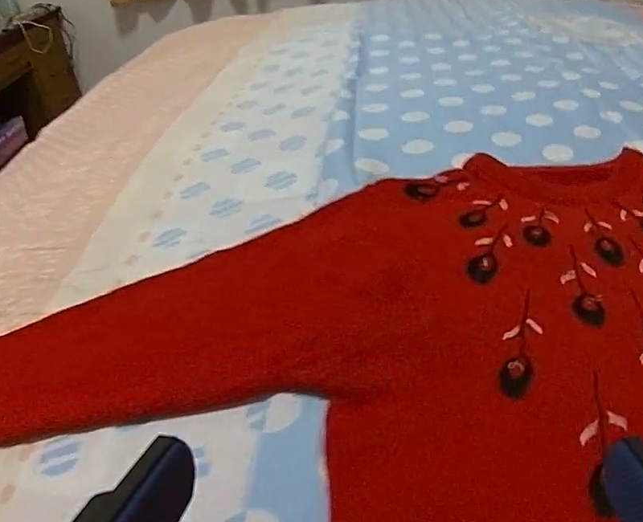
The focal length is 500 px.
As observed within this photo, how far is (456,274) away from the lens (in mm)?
299

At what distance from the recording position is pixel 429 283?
297 millimetres

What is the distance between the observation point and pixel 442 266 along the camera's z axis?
30.8 cm

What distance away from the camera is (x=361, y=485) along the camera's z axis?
7.88 inches

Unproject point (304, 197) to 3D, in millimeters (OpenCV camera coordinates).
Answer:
(-15, -55, 419)

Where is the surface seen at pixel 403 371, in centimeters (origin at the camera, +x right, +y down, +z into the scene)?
(4.1, 5.7, 24.5)

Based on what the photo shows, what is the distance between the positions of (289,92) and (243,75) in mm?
146

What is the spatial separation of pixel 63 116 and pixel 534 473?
93.6 centimetres

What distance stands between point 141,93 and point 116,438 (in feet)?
2.28

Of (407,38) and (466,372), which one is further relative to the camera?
(407,38)

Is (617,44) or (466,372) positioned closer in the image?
(466,372)

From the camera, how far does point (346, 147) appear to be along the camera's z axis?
468mm

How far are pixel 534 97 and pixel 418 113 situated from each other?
146 millimetres

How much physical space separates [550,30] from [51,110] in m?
2.03

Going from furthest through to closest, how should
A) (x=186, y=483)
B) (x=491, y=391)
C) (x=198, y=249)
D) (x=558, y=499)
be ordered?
(x=198, y=249), (x=491, y=391), (x=558, y=499), (x=186, y=483)

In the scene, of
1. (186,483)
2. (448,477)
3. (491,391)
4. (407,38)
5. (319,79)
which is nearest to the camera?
(186,483)

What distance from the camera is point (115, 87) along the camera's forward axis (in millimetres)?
880

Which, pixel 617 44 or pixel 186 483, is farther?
pixel 617 44

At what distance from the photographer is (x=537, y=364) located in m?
0.23

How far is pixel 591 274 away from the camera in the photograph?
279 millimetres

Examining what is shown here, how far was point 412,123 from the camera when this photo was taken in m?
0.50

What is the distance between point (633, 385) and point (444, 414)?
0.327 ft

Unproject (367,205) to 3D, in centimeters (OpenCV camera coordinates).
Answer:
(3.5, -4.2, 37.3)
